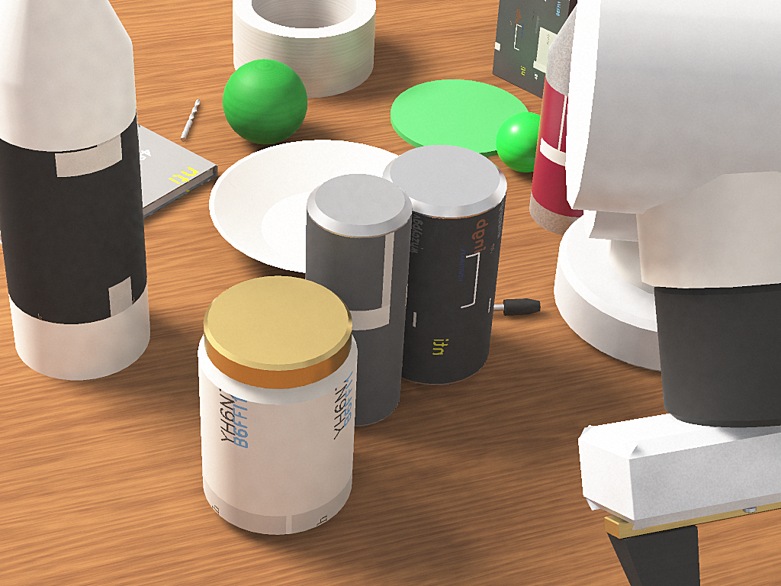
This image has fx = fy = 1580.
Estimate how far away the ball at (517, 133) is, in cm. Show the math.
Real span ≈ 3.6 cm
Edge pixels: (513, 168), (520, 113)
Span in the image = √((520 − 513)² + (168 − 113)²) = 55 px
Distance from the camera = focal length × real span ÷ span in the image = 1580 × 3.6 ÷ 55 = 103.4 cm
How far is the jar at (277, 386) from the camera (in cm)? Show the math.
Real span ≈ 12.7 cm
Edge pixels: (277, 276), (277, 534)
Span in the image = 534 − 276 = 258 px
Distance from the camera = focal length × real span ÷ span in the image = 1580 × 12.7 ÷ 258 = 77.8 cm
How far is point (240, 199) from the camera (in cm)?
99.2
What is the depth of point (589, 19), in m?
0.55
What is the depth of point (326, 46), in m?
1.09
